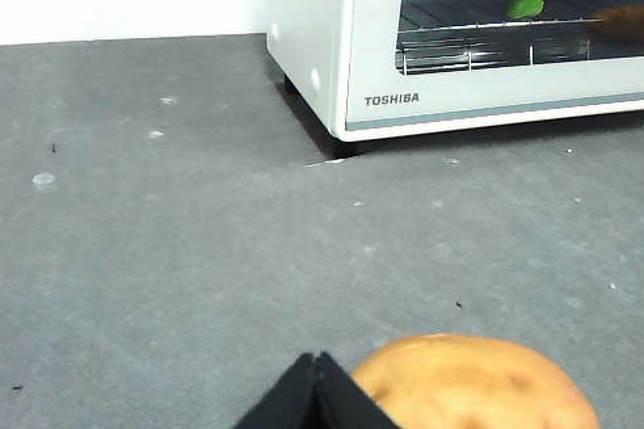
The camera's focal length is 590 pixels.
How far would the fingers have to move in a straight line to touch the orange-brown potato? Report lengths in m. Number only. -> 0.088
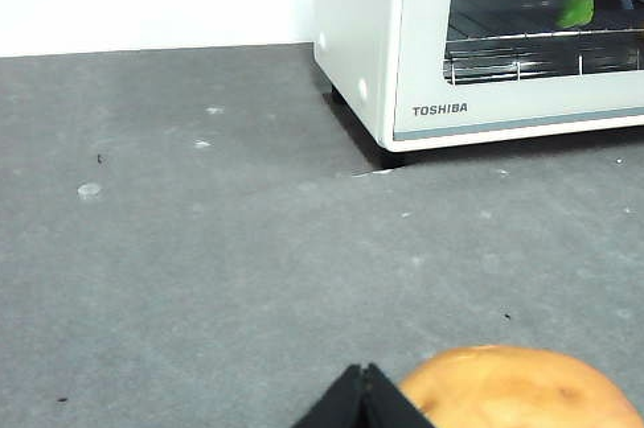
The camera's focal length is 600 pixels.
How far would the fingers have to move in a straight line to touch the oven? Report lengths in m. Number only. -> 0.356
